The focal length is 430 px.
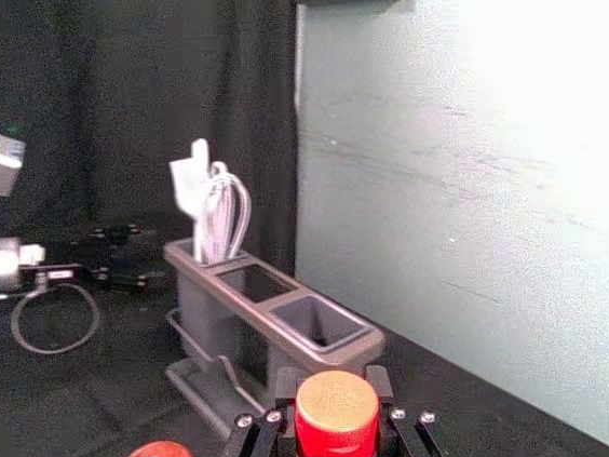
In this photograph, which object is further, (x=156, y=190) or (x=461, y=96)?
(x=156, y=190)

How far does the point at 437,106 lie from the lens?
783mm

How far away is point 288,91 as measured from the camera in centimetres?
100.1

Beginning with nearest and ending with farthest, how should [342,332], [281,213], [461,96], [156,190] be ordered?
[342,332]
[461,96]
[156,190]
[281,213]

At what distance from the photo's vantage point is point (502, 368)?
0.81 metres

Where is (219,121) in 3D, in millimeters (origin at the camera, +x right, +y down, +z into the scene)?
(-199, -251, 995)

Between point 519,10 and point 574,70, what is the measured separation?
0.13m

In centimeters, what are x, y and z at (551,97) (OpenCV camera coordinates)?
(38.0, -20.2, 65.0)

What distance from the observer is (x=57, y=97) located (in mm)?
793

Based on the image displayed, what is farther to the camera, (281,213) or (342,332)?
(281,213)

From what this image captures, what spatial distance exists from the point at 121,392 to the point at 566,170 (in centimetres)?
69.1

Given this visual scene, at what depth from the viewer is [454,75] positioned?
0.75 meters

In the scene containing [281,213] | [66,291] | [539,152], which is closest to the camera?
[66,291]

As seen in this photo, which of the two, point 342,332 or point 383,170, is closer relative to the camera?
point 342,332

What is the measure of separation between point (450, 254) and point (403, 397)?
1.388 feet

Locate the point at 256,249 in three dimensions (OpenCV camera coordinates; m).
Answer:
(-0.128, 0.054, 1.136)

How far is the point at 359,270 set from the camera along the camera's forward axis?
101.1cm

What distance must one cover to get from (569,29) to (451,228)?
0.37m

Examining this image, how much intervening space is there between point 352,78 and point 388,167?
0.21m

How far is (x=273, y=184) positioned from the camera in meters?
1.06

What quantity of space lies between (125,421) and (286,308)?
0.23 meters

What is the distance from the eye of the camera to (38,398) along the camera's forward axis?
1.435ft

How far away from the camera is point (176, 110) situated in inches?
36.83
